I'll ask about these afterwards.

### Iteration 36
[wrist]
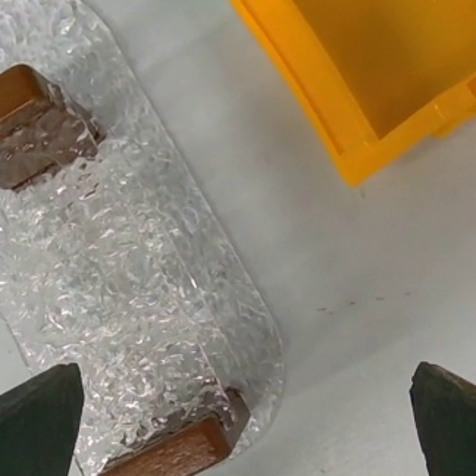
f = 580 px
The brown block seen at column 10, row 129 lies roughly 0.181 m from the fingertips.
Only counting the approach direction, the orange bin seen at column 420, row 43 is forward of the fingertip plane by 0.218 m.

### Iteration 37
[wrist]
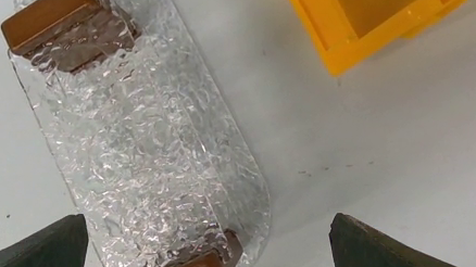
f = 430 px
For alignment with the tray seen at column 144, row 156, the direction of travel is left.

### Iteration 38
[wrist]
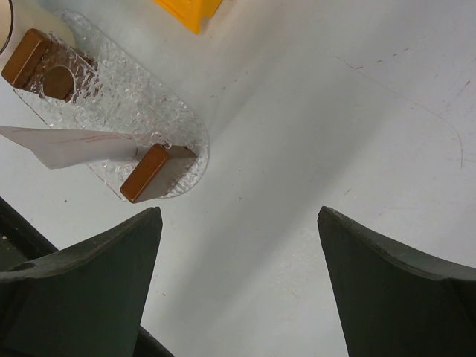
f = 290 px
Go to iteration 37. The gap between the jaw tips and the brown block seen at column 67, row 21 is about 0.162 m.
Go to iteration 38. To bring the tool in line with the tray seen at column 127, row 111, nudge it left.
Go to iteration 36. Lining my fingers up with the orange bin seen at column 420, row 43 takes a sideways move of 0.091 m to the right.
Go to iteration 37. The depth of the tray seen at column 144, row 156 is 0.319 m.
